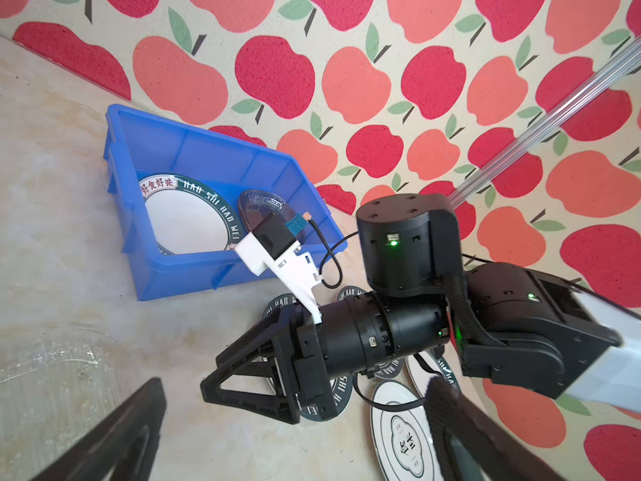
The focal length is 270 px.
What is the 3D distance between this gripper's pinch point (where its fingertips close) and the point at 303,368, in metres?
0.103

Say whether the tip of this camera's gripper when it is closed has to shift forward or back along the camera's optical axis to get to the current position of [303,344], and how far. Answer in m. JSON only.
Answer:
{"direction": "forward", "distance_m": 0.096}

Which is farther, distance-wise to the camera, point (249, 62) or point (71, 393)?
point (249, 62)

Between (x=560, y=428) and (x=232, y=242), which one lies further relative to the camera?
(x=560, y=428)

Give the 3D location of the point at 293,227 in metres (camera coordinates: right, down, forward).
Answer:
(-0.025, -0.011, 0.234)

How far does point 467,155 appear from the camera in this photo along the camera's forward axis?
88.1 cm

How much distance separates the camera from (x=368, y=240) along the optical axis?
19.9cm

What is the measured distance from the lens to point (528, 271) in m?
0.245

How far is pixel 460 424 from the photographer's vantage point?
80 mm

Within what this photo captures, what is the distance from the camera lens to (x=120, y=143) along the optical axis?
0.305 m

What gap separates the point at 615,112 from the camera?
0.741 meters

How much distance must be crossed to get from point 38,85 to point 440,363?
932 mm

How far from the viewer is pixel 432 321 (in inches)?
8.69

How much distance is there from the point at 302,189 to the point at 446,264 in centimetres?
42.6

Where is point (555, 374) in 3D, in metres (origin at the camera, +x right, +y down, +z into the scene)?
(0.147, 0.079, 0.186)

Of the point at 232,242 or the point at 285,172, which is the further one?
the point at 285,172

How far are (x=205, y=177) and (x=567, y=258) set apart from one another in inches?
34.62

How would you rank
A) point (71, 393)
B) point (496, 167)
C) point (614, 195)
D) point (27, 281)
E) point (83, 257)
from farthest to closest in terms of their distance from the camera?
point (496, 167)
point (614, 195)
point (83, 257)
point (27, 281)
point (71, 393)

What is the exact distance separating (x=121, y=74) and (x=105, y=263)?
1.363ft

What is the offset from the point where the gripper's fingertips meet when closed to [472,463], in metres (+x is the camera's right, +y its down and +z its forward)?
(0.053, 0.011, -0.011)

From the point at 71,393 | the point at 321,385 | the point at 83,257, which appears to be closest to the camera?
the point at 321,385

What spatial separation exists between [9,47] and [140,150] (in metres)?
0.279

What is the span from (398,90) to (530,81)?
14.45 inches

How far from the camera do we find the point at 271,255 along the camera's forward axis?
21.9 cm

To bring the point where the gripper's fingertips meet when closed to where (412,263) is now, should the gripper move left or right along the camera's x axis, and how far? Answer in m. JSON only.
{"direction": "right", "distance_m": 0.072}

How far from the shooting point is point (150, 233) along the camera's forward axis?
0.261m

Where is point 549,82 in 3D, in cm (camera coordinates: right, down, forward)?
(60.7, -39.5, 76.9)
